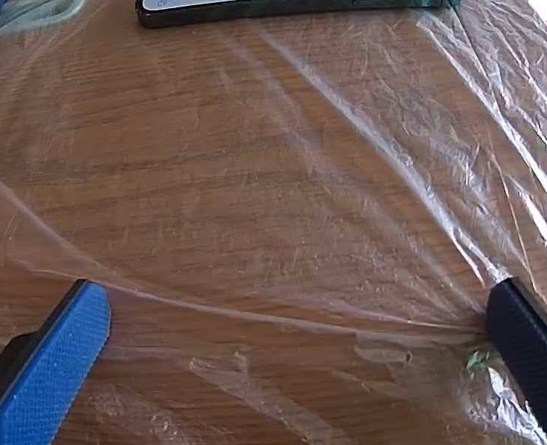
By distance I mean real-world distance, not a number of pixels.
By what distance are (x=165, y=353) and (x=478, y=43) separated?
0.16 meters

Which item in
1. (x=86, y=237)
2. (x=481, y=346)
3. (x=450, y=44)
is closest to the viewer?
(x=481, y=346)

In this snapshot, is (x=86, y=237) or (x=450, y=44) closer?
(x=86, y=237)

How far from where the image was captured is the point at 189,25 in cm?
17.2

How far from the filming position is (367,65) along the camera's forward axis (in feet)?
0.51

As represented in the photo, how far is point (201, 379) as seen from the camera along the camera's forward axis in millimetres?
110

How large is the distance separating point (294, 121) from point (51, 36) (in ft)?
0.40

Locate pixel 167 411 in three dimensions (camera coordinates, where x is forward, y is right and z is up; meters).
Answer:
(0.106, -0.027, -0.048)

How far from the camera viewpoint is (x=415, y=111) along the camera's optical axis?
0.14 metres

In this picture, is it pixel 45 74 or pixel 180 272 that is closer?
pixel 180 272

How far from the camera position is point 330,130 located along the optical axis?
143mm

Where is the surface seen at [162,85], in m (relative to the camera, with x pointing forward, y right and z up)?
(0.157, -0.041, 0.049)

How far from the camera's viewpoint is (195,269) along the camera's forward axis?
124mm

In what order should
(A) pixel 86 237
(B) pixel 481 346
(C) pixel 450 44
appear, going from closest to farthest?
(B) pixel 481 346
(A) pixel 86 237
(C) pixel 450 44

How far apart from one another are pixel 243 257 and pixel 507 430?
0.277ft

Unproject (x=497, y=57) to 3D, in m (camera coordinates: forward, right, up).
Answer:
(0.158, 0.089, 0.064)

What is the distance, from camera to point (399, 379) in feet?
0.35

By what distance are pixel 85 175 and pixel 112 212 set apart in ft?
0.06

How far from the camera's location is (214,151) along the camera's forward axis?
5.57 inches

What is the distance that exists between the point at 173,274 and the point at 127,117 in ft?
0.20

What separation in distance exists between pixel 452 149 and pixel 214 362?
96 mm

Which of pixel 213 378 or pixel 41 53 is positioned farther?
pixel 41 53

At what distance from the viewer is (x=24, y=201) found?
0.447 feet
